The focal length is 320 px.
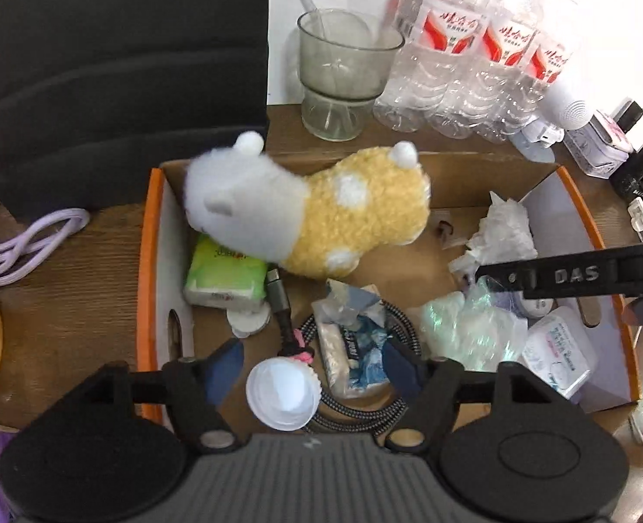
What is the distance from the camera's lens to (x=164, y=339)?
14.5cm

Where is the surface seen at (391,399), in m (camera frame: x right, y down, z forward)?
(0.047, 0.092, 0.199)

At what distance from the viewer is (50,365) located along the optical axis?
0.561 feet

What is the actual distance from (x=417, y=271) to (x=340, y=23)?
22.3 cm

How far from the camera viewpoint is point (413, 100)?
0.920 ft

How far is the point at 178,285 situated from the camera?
18.1cm

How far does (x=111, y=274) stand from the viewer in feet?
0.688

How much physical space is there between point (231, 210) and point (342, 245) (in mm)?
65

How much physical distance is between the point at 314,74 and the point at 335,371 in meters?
0.222

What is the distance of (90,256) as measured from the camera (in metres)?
0.212

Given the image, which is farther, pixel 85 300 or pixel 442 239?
pixel 442 239

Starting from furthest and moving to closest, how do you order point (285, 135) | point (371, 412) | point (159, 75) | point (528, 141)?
point (528, 141), point (285, 135), point (371, 412), point (159, 75)

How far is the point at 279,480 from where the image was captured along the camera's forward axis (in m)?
0.047

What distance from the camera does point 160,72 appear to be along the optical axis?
15.0 centimetres

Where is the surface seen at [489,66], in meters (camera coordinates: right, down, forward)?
(0.156, -0.181, 0.230)

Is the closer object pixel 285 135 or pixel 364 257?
pixel 364 257

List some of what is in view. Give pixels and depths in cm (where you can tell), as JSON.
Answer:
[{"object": "green tissue pack", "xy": [224, 274], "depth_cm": 19.1}, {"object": "cardboard box", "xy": [441, 169], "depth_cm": 21.9}, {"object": "braided cable", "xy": [402, 321]}, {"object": "plush toy", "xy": [315, 217], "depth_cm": 17.5}, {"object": "white cap", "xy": [281, 394]}]

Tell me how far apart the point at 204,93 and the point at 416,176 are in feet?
0.446
